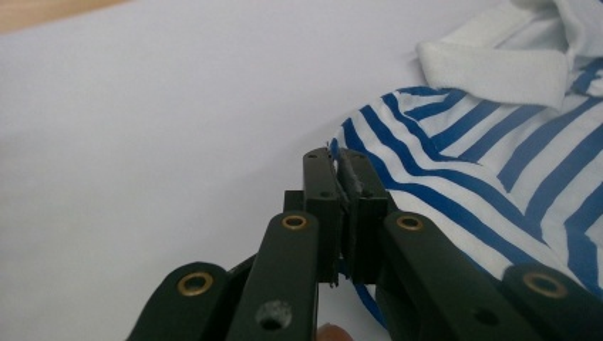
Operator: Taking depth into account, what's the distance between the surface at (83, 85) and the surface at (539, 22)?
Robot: 31.6 cm
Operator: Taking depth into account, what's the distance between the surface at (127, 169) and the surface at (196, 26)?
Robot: 12.5 cm
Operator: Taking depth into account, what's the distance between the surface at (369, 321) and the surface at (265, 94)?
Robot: 13.4 cm
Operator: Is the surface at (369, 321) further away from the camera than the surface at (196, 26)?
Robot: no
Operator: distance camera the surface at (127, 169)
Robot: 15.8 cm
